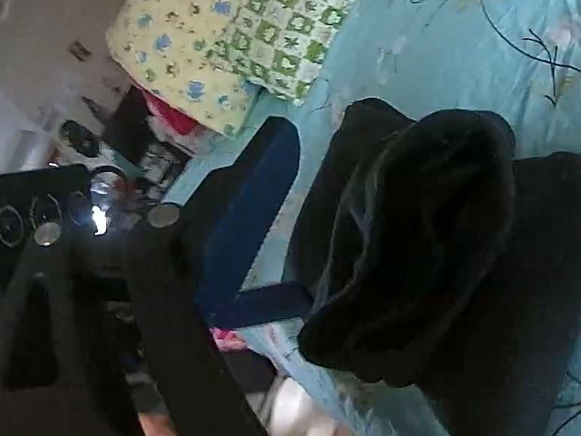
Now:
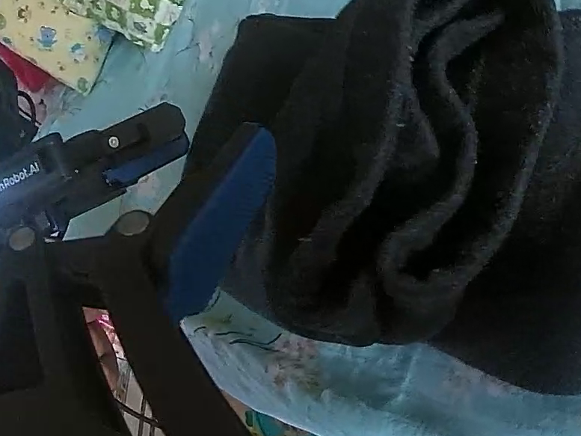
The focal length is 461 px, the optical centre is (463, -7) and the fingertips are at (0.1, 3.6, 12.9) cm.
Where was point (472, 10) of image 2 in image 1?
[448, 165]
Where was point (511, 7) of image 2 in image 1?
[483, 165]
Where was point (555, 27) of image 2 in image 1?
[508, 186]
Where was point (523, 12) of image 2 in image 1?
[490, 168]
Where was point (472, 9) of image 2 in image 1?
[447, 165]
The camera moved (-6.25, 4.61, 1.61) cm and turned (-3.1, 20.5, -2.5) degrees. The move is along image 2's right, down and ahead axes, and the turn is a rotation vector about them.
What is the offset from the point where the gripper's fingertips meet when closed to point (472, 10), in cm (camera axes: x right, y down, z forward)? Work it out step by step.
Match in image 1: (448, 165)
Lens distortion: small
Corrected for the turn = (448, 165) rotated by (3.1, -20.5, 2.5) degrees = (268, 145)
Shift in x = 268 - 472 = -204 px
Pixels from centre = 268 - 463 = -195 px
Depth = (focal length * move right - pixels from centre * move ahead) / shift = (461 * (-6.25) - (-195) * 1.61) / (-204) = (-2881.25 - (-313.95)) / (-204) = -2567.3 / (-204) = 12.6 cm
Right of the camera = (x - centre x) * depth / focal length = (472 - 463) * 12.6 / 461 = 0.2 cm
Down from the camera = (y - centre y) * depth / focal length = (10 - (-7)) * 12.6 / 461 = 0.5 cm
From the fingertips = (right, down, depth) - fingertips = (0.2, 0.5, 12.6) - (0.1, 3.6, 12.9) = (0.1, -3.1, -0.3) cm
Between the fingers? no
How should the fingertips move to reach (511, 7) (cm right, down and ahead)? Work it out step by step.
Match in image 1: (483, 165)
Lens distortion: small
Corrected for the turn = (483, 165) rotated by (3.1, -20.5, 2.5) degrees = (307, 142)
Shift in x = 307 - 511 = -204 px
Pixels from centre = 307 - 463 = -156 px
Depth = (focal length * move right - pixels from centre * move ahead) / shift = (461 * (-6.25) - (-156) * 1.61) / (-204) = (-2881.25 - (-251.16)) / (-204) = -2630.09 / (-204) = 12.9 cm
Right of the camera = (x - centre x) * depth / focal length = (511 - 463) * 12.9 / 461 = 1.3 cm
Down from the camera = (y - centre y) * depth / focal length = (7 - (-7)) * 12.9 / 461 = 0.4 cm
From the fingertips = (right, down, depth) - fingertips = (1.3, 0.4, 12.9) - (0.1, 3.6, 12.9) = (1.2, -3.2, 0.0) cm
Between the fingers? no
